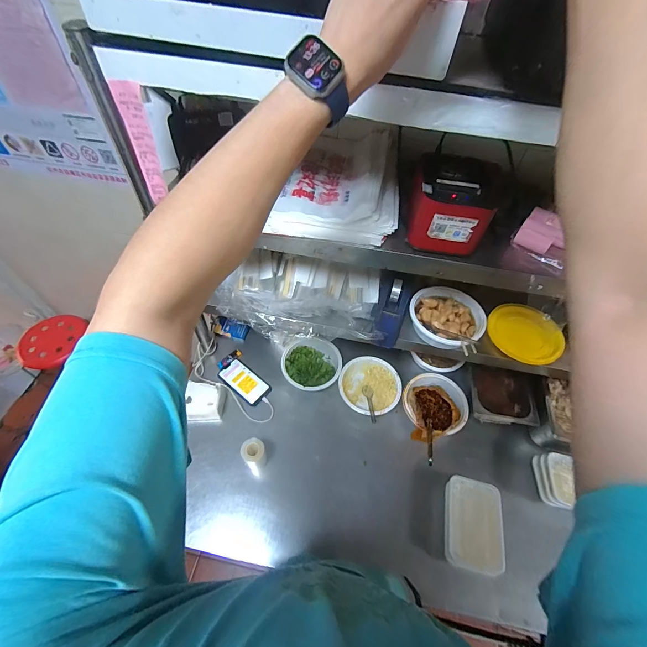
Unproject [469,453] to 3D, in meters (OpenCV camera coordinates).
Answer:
(0.388, 0.347, 0.858)

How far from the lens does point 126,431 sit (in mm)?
201

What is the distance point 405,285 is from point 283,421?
19.01 inches

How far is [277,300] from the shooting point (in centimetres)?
74.1

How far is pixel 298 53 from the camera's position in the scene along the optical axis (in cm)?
25.8

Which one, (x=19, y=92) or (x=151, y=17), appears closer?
(x=151, y=17)

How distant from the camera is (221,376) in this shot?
3.104 feet

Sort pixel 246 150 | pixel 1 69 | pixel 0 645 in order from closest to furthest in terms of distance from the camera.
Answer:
pixel 0 645 → pixel 246 150 → pixel 1 69

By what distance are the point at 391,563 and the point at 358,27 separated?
863mm

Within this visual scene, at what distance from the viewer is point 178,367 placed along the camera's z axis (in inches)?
9.19

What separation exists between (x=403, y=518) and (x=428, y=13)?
0.869 metres

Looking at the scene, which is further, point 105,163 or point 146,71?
point 105,163

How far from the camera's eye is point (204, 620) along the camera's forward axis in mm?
211

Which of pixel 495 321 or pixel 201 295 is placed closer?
pixel 201 295

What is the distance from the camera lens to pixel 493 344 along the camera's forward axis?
785 mm

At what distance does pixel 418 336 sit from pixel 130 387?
66.7cm

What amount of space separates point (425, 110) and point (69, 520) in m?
0.511

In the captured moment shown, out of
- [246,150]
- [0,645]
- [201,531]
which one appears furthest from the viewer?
[201,531]

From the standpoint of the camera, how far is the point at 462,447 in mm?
874

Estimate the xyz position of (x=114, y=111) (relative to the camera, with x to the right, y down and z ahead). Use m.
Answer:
(-0.315, -0.319, 0.486)

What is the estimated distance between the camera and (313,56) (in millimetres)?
259

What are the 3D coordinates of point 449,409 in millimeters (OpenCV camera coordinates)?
(337, 231, 864)

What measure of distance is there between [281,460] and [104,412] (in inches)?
27.47
